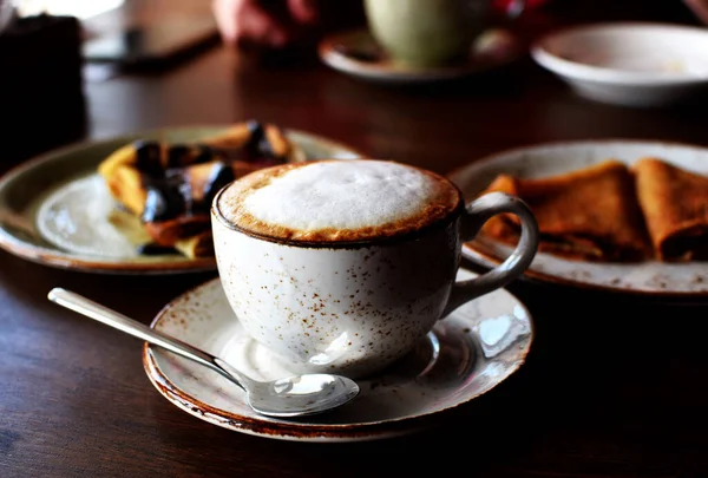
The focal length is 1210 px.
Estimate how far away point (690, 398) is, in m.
0.491
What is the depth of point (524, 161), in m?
0.745
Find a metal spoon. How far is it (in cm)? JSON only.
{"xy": [256, 392], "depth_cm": 46.8}
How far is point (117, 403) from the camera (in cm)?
49.5
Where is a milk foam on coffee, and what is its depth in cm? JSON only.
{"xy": [339, 200], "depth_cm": 47.1}
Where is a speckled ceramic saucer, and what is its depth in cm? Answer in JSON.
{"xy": [380, 398], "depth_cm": 47.8}
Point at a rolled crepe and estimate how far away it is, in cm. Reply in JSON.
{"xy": [578, 214], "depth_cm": 63.8}
